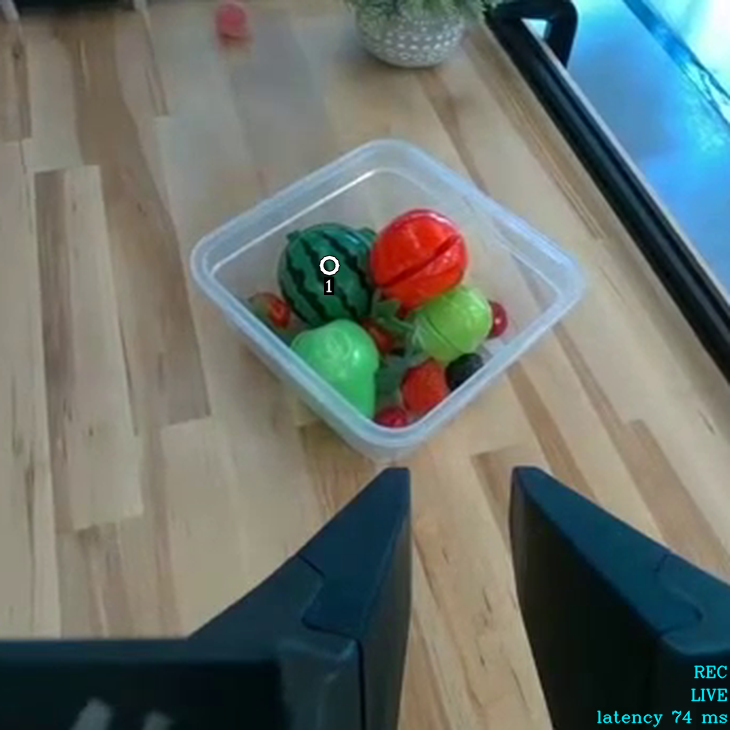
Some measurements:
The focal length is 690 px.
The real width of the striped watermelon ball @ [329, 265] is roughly 5.3 centimetres.
